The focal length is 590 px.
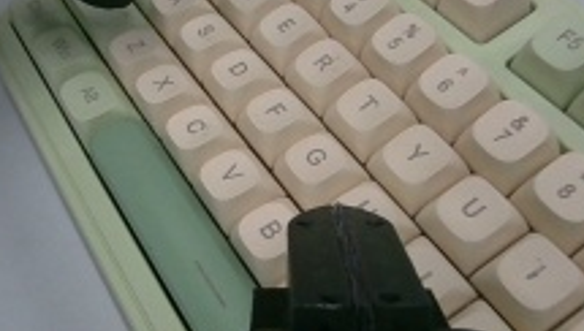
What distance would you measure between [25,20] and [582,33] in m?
0.162

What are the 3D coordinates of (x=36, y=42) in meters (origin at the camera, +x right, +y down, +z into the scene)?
(-0.079, -0.038, 0.186)

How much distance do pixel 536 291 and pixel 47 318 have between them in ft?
0.416

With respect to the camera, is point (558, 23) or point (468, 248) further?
point (558, 23)

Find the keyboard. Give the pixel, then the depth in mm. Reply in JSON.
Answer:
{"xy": [471, 123], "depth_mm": 139}

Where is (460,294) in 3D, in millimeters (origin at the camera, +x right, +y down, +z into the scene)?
(35, 27, 122)

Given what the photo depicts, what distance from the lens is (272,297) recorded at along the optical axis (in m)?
0.085

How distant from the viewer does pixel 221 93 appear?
162mm

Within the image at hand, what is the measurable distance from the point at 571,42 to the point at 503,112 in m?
0.026

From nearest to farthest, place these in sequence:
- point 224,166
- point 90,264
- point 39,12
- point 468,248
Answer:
point 468,248 → point 224,166 → point 90,264 → point 39,12

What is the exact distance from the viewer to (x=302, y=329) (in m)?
0.071

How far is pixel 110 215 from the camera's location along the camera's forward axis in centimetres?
14.8

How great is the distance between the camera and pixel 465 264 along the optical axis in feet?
0.412

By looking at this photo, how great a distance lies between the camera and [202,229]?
0.139 meters

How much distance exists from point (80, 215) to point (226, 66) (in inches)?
2.20

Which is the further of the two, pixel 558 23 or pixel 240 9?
pixel 240 9

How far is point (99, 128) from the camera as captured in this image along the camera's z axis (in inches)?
6.46

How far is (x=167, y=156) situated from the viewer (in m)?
0.158
